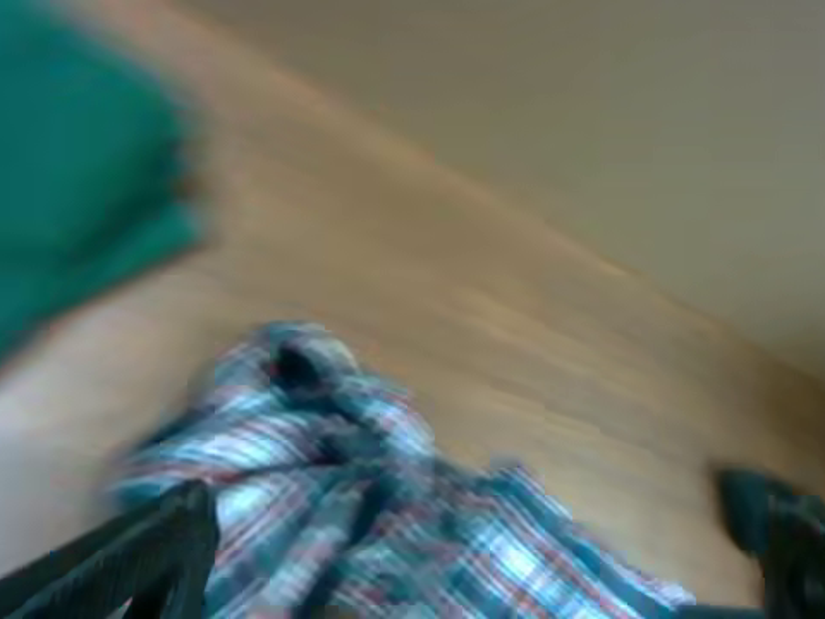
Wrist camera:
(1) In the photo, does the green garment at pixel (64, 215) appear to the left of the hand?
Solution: yes
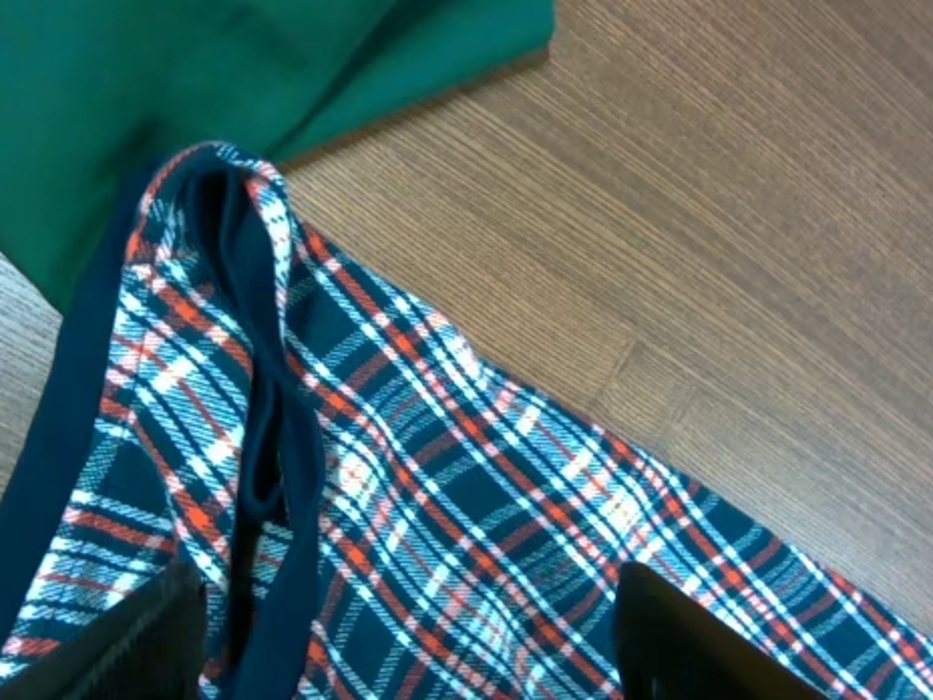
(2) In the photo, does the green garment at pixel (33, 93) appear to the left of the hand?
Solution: yes
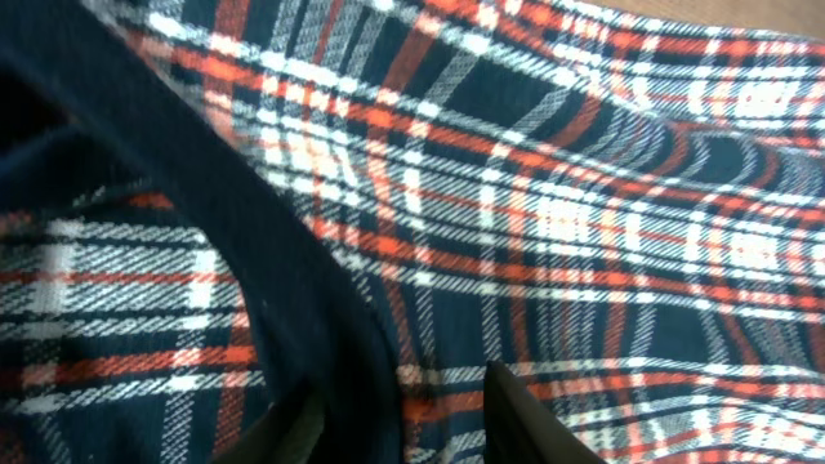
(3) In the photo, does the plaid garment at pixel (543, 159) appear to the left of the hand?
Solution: no
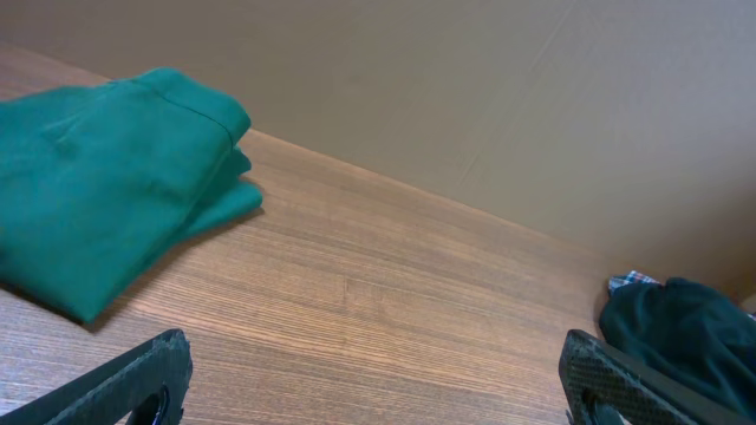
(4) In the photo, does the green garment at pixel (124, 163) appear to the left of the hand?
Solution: yes
